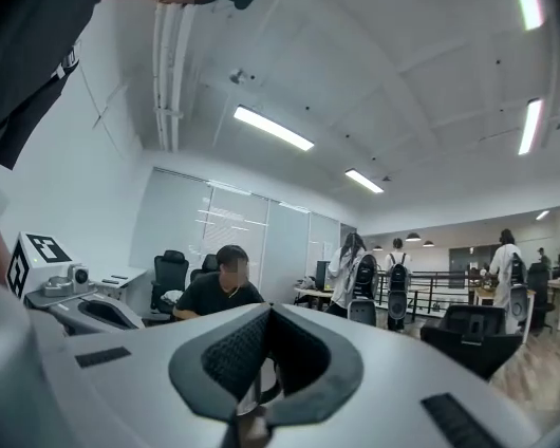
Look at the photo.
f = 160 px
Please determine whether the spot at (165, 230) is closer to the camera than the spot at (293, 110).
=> yes
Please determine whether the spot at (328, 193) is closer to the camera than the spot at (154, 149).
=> no
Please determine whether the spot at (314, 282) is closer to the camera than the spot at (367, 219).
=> yes
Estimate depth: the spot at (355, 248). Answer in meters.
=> 1.50
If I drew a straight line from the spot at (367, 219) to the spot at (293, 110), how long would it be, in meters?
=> 3.62
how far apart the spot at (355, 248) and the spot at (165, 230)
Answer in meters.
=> 2.62
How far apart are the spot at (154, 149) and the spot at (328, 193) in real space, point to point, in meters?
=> 3.94
